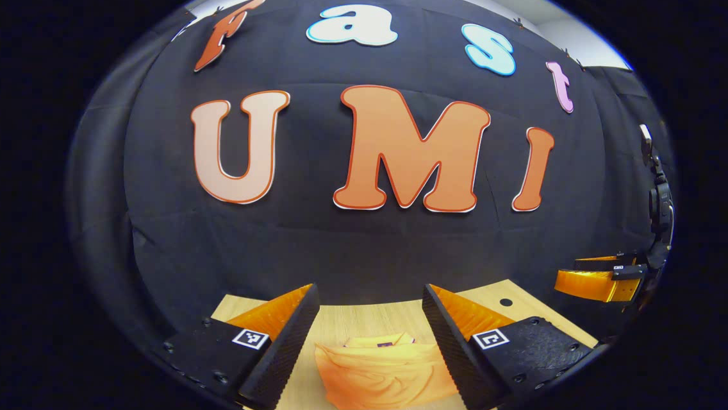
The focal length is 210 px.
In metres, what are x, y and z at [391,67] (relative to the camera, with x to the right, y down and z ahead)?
(0.062, -0.374, 0.384)

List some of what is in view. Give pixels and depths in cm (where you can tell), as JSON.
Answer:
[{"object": "orange shirt", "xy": [380, 373]}, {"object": "wooden table", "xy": [370, 318], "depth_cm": 53.4}]

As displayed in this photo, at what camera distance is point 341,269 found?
1.818ft

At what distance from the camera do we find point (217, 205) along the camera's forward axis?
0.49 metres

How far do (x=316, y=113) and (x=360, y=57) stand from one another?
200 mm

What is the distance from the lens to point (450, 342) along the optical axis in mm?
73

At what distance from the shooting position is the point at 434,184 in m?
0.47

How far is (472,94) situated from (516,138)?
178mm

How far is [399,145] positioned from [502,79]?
1.261ft

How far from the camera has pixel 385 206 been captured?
1.601 ft

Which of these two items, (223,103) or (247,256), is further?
(247,256)

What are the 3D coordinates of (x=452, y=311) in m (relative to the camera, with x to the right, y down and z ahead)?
(0.049, 0.069, 0.094)

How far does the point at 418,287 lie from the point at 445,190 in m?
0.36

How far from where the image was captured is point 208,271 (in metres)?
0.52

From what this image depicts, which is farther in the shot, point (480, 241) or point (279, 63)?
point (480, 241)

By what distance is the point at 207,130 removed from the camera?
424mm

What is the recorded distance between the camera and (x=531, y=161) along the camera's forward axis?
41.4 centimetres
